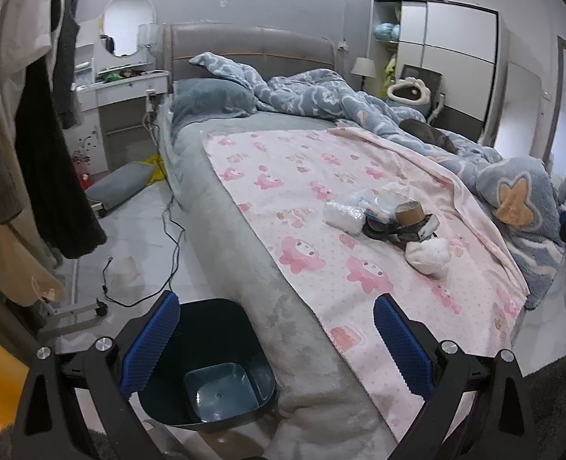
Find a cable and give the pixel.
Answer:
(177, 245)

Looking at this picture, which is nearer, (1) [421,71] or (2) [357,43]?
(1) [421,71]

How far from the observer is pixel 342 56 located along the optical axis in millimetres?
1952

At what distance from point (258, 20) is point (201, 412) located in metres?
2.372

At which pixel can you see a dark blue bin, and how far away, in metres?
(213, 362), 0.548 metres

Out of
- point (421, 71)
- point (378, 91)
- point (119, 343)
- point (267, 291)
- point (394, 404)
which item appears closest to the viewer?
point (119, 343)

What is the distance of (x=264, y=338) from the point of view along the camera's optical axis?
0.320 m

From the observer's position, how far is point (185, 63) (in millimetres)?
1269

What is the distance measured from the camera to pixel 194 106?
0.935 meters

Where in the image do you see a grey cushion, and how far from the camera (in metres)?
(117, 182), 1.127 metres

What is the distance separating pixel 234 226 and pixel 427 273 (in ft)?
1.018

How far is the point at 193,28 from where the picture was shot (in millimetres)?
1203

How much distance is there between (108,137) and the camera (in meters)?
1.318

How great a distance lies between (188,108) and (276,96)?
43.9 cm

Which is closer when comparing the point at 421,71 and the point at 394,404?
the point at 394,404

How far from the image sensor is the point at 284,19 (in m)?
1.520

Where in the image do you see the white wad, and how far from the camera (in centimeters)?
[427, 256], 27.2 centimeters

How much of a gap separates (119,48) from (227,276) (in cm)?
181.4

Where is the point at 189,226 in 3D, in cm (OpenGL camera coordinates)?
(-30.5, 1.1, -75.9)

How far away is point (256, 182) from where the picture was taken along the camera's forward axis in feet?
1.553

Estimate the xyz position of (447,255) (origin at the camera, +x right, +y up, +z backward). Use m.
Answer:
(0.221, -0.034, -0.273)
